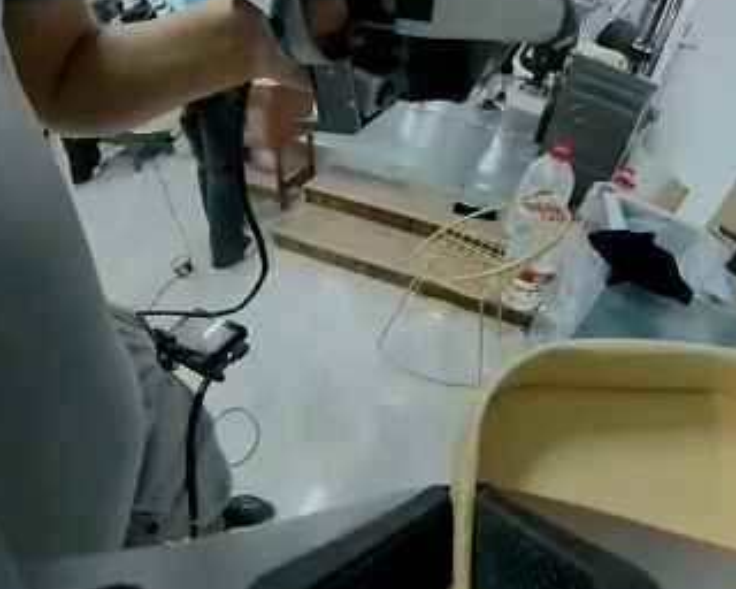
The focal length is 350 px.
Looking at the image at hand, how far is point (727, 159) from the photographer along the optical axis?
0.91 m

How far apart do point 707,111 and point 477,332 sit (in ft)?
5.49

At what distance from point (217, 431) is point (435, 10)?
1342 millimetres

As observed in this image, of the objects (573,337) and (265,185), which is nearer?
(573,337)

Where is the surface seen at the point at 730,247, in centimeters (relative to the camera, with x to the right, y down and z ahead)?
(109.5, -18.2, 71.7)

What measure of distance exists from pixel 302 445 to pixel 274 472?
5.09 inches

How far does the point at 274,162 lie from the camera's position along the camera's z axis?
203.8cm

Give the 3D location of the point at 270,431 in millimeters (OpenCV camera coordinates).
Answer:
(-355, 466, 1197)

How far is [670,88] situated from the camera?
1.66m

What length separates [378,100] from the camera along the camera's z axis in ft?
0.70

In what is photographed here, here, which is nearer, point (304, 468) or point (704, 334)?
point (704, 334)

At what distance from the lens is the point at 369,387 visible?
1325 mm

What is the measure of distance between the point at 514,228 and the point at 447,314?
0.49m

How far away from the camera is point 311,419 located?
1229 millimetres

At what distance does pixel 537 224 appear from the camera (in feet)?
4.18

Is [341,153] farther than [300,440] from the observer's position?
Yes

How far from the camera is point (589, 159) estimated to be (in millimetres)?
1706

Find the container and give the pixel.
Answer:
[652, 456]
